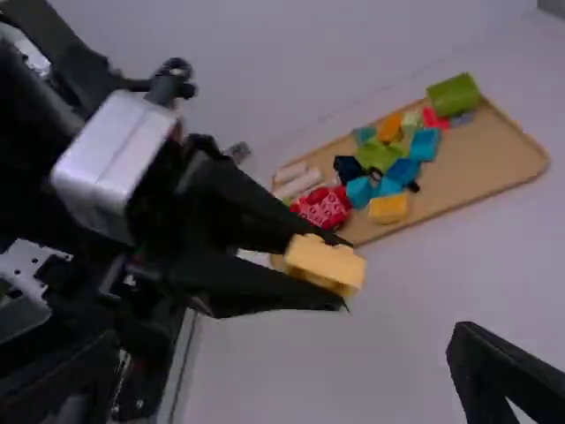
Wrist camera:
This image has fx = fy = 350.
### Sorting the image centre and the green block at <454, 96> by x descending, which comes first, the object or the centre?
the object

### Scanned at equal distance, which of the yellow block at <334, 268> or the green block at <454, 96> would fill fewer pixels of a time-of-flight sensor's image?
the yellow block

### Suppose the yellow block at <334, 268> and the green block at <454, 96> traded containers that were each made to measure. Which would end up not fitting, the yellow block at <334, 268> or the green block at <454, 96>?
the green block

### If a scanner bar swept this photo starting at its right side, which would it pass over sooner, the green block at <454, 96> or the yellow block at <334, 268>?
the green block

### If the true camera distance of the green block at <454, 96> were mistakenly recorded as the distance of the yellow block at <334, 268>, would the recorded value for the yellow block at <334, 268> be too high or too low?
too high

